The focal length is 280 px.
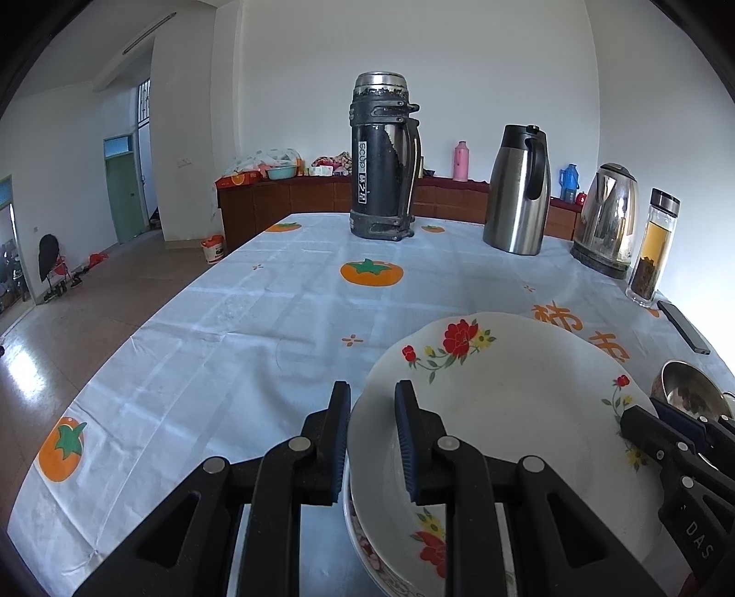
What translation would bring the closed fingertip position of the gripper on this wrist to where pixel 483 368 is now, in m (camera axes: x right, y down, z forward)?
(0.069, -0.003, 0.031)

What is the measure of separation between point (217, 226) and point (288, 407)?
3226 mm

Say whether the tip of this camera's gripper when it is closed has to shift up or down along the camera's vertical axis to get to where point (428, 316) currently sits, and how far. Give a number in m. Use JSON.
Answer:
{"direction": "up", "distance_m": 0.035}

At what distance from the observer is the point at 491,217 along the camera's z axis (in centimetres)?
50.8

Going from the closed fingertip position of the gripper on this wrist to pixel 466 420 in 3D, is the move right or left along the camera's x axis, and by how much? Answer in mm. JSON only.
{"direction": "right", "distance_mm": 55}

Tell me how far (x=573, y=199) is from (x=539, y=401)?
2.680m

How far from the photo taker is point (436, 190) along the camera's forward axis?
1.960 meters

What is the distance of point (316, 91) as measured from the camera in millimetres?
1960

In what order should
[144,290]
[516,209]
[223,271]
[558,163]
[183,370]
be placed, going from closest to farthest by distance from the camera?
[183,370] < [223,271] < [516,209] < [558,163] < [144,290]

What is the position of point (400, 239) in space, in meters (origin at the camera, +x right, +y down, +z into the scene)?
(0.057, -0.145, 0.522)

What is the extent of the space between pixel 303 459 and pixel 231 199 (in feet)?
8.981

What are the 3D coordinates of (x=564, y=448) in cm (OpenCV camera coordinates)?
(11.5, 7.8, 12.5)

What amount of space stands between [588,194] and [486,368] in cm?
59.2

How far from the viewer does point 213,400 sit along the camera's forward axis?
19.6 cm

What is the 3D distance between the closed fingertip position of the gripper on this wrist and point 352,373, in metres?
0.102

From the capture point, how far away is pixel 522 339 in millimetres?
164

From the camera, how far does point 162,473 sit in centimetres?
13.1

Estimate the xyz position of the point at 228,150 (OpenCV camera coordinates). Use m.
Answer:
(-1.508, -1.752, 2.325)

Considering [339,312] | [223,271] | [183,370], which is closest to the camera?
[183,370]

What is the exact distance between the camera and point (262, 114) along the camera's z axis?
2136 mm

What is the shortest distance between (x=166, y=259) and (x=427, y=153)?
316.6 centimetres

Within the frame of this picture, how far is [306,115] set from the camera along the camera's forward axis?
211.5 cm

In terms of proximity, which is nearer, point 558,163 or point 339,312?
point 339,312

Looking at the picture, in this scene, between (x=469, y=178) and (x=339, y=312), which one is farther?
(x=469, y=178)

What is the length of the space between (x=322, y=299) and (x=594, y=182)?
2.007ft

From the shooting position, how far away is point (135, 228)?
395.7 cm

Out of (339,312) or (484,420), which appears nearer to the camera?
(484,420)
